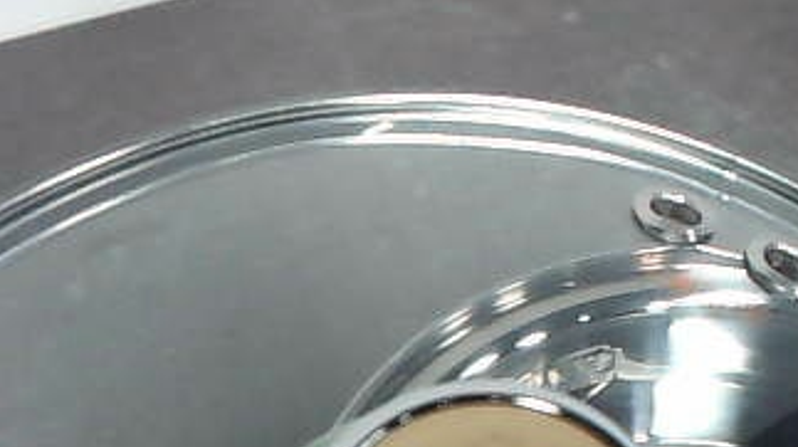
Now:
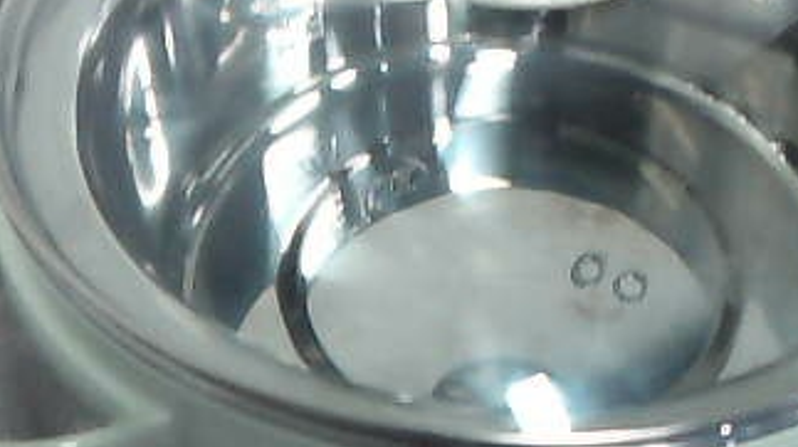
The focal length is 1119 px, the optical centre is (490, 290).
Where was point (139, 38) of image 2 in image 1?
out of view
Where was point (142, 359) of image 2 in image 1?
out of view
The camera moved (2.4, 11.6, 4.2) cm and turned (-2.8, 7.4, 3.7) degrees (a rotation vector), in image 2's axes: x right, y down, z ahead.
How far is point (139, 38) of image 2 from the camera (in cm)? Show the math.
Same point in image 1: out of view, so can't triangulate
Depth ≈ 29.1 cm
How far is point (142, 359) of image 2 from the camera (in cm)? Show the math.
Same point in image 1: out of view, so can't triangulate
Depth ≈ 20.3 cm
